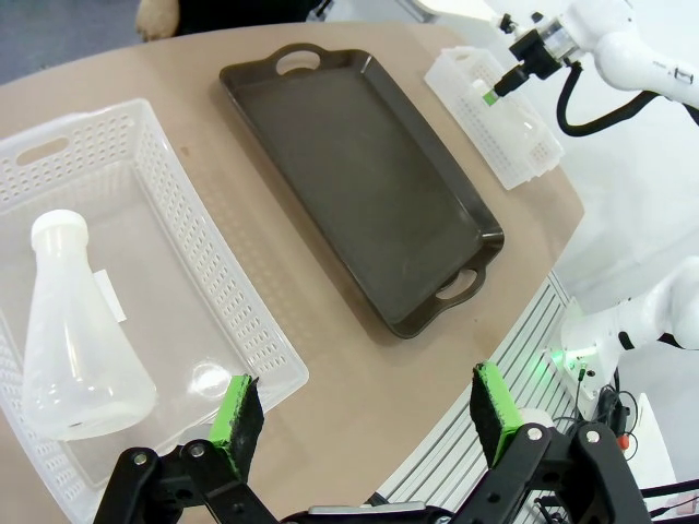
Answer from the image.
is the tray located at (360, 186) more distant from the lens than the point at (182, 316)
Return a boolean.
true
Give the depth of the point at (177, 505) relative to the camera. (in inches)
3.7 in
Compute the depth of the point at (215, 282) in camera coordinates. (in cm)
32.3 cm
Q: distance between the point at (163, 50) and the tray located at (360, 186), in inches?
12.5 in
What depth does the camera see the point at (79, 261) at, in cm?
25.1 cm
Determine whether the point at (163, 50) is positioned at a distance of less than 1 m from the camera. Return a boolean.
true
